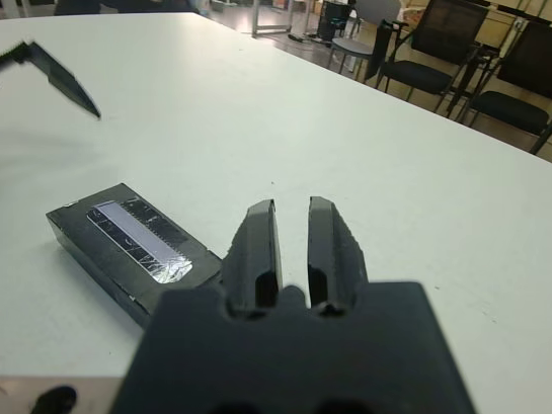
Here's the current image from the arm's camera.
(1) I'm wondering how far the spot at pixel <485, 397> is from the table stand dark chairs located at <440, 47>. [cm]
Solution: 332.3
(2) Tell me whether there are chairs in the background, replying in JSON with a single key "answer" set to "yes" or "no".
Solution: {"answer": "yes"}
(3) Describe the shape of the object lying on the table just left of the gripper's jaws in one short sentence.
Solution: It is a flat rectangular box shape.
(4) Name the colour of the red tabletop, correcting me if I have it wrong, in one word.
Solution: White
